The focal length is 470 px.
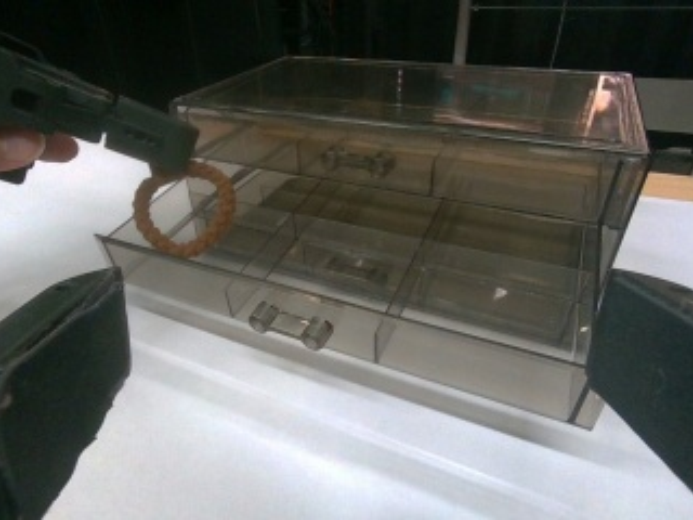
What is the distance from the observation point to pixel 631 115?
222 mm

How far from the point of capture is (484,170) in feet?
0.70

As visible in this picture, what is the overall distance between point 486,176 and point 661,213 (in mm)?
208

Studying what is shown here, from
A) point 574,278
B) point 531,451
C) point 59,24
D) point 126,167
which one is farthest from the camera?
point 59,24

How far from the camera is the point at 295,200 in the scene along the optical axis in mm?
264

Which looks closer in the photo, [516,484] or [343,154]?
[516,484]

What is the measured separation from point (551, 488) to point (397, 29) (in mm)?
2017

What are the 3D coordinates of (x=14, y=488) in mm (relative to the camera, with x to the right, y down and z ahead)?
(-41, 29, 55)

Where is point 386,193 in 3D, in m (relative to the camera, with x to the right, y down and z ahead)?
(0.020, -0.033, 0.240)

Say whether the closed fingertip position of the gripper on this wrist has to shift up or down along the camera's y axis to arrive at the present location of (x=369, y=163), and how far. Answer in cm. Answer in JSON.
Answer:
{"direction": "up", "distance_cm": 5.3}

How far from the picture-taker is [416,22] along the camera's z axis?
6.189ft

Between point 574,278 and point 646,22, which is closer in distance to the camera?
point 574,278

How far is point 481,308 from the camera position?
0.25 m

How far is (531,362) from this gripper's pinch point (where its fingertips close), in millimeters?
89

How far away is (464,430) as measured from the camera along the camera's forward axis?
0.674 feet

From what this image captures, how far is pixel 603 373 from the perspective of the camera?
0.09m

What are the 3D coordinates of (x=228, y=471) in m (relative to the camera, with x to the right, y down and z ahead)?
(-0.048, 0.086, 0.189)

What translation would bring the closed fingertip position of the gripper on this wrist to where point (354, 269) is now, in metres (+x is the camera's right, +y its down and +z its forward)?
(0.004, -0.001, 0.158)

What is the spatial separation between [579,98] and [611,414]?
0.17 m

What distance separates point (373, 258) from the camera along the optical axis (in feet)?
0.86

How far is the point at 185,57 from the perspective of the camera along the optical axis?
4.847ft

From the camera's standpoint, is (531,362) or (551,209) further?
(551,209)

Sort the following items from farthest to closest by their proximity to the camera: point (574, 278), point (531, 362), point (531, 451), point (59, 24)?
point (59, 24), point (574, 278), point (531, 451), point (531, 362)

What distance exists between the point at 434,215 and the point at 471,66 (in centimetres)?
12.3

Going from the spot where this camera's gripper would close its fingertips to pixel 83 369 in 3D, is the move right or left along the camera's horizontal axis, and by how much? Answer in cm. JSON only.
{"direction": "left", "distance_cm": 4.0}

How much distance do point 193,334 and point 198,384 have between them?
0.118 feet

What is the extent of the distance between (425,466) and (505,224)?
0.371ft
